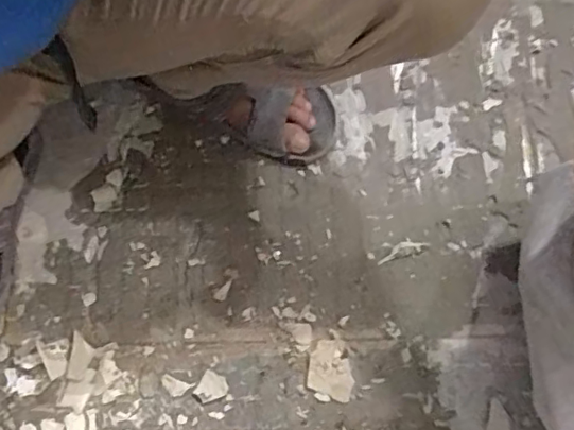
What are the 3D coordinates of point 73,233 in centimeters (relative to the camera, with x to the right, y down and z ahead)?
(-23.1, 2.0, 65.2)

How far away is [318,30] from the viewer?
0.36 metres

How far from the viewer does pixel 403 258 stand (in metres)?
0.65

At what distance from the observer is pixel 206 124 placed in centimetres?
68.2

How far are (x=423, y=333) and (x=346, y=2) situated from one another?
380 mm

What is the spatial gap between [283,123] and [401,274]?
20.4 centimetres

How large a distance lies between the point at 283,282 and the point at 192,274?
9.7 centimetres

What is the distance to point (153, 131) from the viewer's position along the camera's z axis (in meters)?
0.69

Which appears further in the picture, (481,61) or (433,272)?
(481,61)

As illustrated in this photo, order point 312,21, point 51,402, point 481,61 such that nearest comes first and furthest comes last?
1. point 312,21
2. point 51,402
3. point 481,61

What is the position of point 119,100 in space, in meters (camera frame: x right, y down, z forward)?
(-0.191, -0.130, 0.699)

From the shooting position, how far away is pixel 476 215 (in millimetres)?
671

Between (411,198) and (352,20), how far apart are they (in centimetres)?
35.1

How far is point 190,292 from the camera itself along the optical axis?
63.4 cm

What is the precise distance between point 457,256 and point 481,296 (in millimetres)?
49

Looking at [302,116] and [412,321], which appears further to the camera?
[302,116]

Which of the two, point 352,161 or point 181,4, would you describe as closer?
point 181,4

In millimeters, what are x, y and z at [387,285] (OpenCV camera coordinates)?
(106, 74, 640)

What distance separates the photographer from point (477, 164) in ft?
2.26

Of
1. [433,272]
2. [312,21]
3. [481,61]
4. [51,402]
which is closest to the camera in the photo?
[312,21]

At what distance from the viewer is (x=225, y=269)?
64.0 centimetres

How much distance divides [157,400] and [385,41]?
0.41 m

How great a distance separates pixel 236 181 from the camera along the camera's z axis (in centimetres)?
67.4
